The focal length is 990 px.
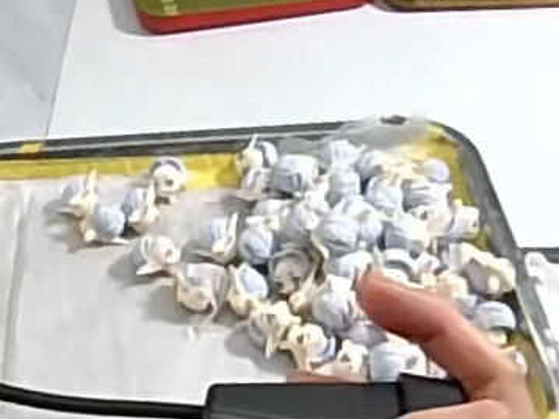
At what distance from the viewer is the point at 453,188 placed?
64.1 cm

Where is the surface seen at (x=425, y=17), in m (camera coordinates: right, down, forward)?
(0.111, -0.149, 0.787)

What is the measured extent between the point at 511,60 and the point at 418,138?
0.135 meters

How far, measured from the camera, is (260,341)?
1.826 feet

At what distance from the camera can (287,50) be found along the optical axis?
762 mm

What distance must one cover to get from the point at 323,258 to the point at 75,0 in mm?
377

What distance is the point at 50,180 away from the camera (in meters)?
0.655

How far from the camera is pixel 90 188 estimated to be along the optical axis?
24.69 inches

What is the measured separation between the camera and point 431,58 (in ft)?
2.476

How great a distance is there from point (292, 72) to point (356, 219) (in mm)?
201

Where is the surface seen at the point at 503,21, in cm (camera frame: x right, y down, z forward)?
(16.9, -14.5, 78.2)

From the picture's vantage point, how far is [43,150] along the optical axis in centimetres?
65.9

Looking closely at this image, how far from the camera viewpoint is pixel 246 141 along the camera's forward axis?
0.661m

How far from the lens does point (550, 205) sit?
66.2 cm

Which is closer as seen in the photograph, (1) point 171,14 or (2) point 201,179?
(2) point 201,179

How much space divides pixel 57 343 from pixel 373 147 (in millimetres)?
244

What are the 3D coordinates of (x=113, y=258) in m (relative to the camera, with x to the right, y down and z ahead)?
(-0.103, 0.030, 0.607)

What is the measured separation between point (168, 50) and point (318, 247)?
10.65 inches

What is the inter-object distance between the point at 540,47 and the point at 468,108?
3.47 inches
